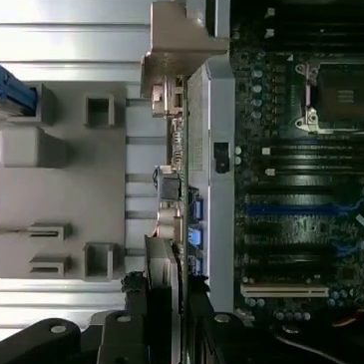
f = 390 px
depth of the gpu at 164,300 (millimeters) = 139
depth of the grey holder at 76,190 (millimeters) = 404
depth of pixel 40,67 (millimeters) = 401
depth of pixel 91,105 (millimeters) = 377
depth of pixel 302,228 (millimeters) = 415
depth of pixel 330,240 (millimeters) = 419
